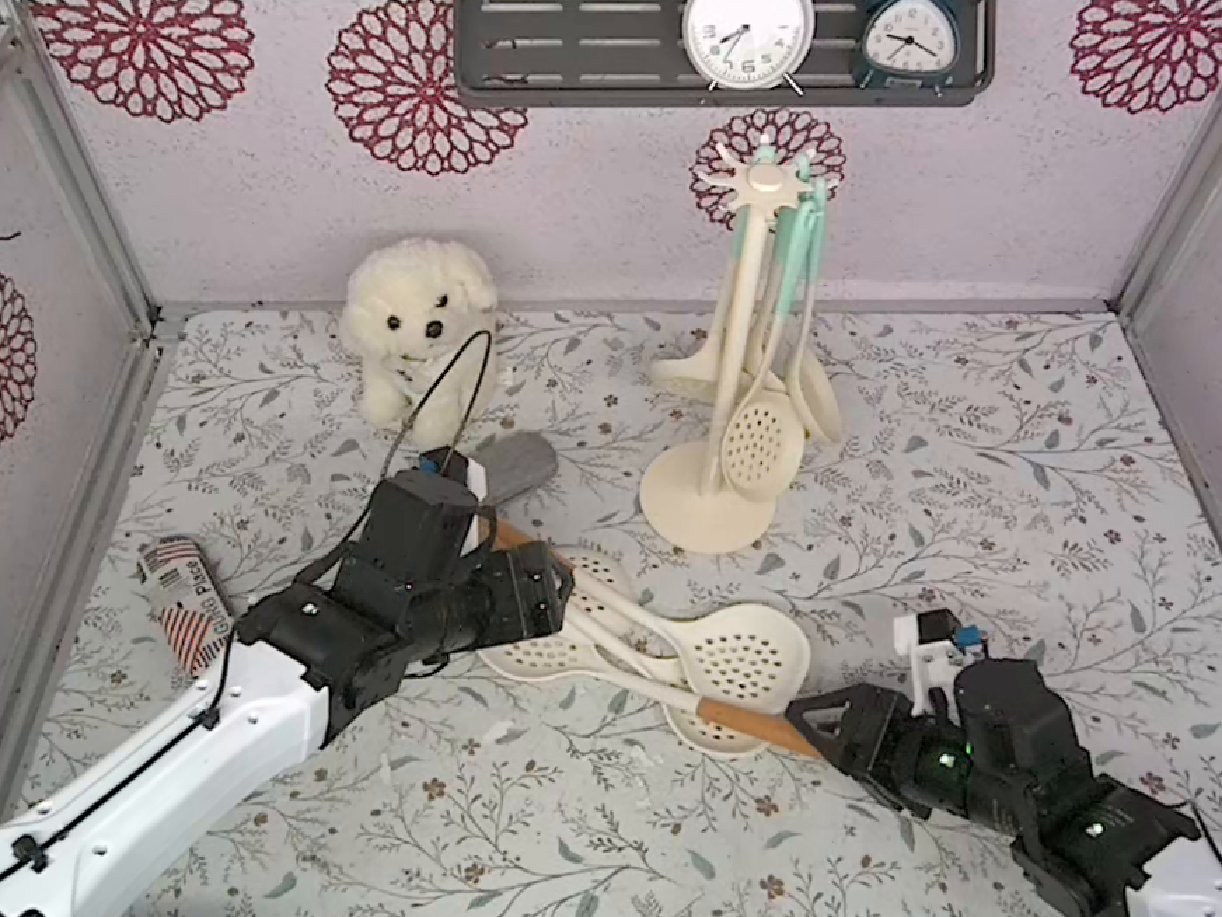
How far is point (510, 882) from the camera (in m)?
0.836
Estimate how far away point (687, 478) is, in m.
1.078
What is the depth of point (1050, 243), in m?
1.228
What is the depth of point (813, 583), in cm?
100.6
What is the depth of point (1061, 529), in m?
1.048
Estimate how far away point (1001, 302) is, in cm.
126.4
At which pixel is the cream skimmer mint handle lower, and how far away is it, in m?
(819, 396), 1.015 m
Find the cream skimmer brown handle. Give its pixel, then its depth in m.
(750, 655), 0.929 m
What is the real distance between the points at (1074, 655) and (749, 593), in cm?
30.0
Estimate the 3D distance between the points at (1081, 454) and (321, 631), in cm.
85.7
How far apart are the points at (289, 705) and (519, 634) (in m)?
0.214
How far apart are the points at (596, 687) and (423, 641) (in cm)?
30.6
